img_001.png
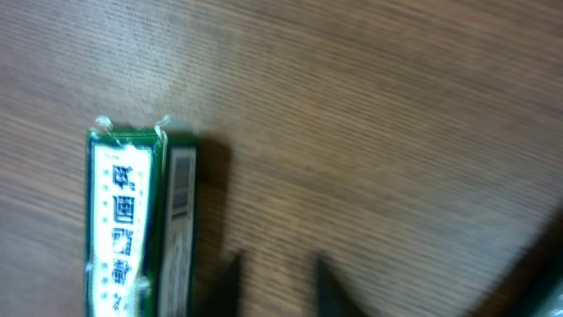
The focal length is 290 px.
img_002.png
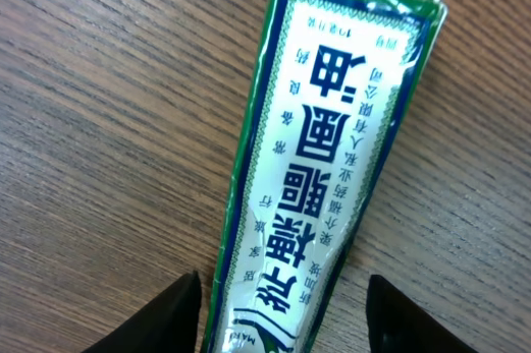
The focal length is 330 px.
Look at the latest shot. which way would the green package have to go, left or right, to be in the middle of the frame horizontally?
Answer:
left
